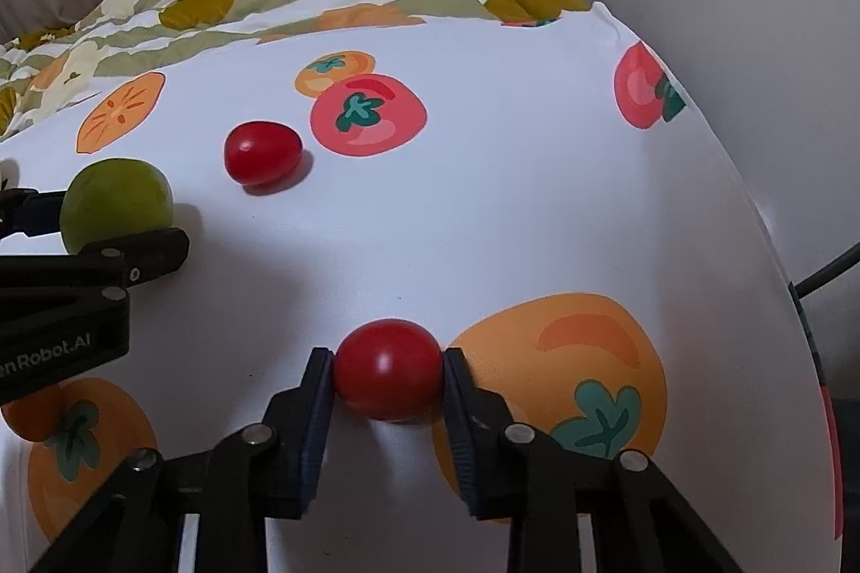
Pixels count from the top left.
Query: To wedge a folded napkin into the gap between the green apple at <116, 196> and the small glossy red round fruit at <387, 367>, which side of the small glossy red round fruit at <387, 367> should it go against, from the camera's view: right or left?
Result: left
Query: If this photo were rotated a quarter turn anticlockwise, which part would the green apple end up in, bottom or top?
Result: bottom
